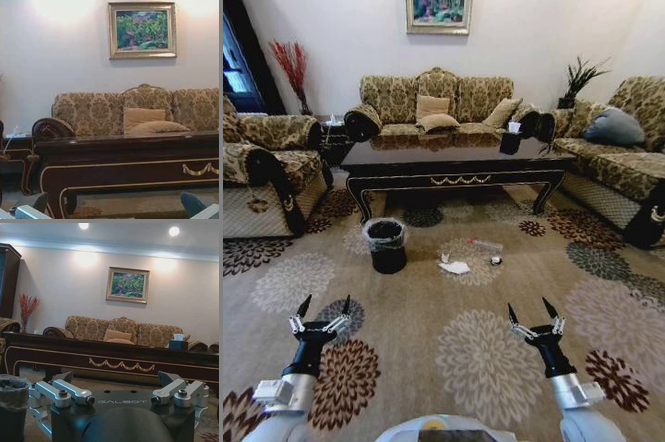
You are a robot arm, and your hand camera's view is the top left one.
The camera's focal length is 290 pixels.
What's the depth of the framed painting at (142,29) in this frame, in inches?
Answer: 136.7 in, roughly.
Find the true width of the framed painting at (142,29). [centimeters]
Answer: Best guess: 80.4 cm.
